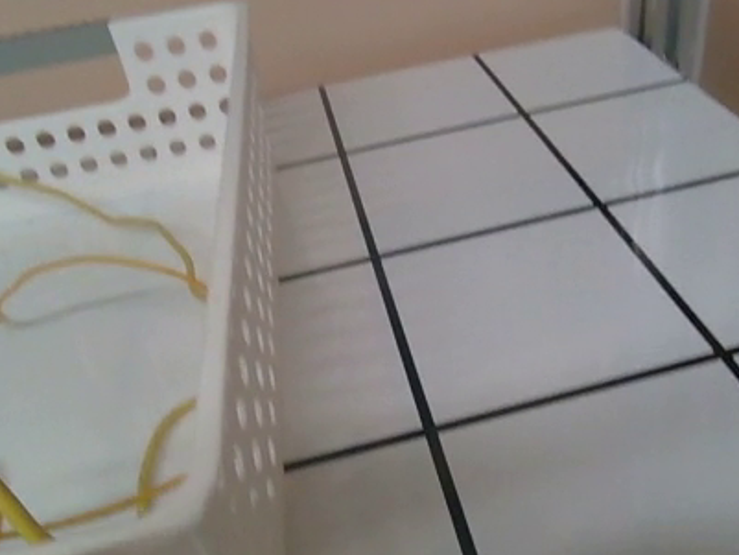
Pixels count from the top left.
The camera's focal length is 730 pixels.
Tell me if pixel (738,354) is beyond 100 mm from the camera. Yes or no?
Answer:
Yes
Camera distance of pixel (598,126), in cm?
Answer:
37.0 cm
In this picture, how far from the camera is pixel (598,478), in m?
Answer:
0.201 m
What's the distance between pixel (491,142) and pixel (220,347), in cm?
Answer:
26.0 cm
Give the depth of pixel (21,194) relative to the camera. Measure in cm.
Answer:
37.2 cm
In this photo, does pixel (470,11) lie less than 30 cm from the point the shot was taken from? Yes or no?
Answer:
No
